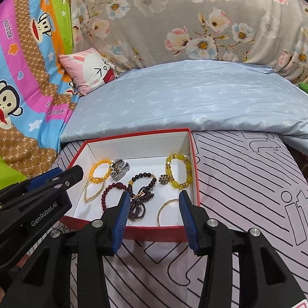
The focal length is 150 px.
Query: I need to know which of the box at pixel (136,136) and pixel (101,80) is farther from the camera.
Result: I think pixel (101,80).
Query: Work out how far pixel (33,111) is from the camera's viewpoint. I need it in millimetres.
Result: I'd say 449 millimetres.
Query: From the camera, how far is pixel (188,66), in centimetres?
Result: About 81.1 centimetres from the camera.
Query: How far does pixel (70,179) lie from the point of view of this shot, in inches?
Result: Roughly 5.0 inches from the viewpoint.
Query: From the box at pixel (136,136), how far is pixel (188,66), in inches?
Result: Best guess: 31.0 inches.
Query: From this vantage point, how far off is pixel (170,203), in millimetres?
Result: Approximately 226 millimetres.
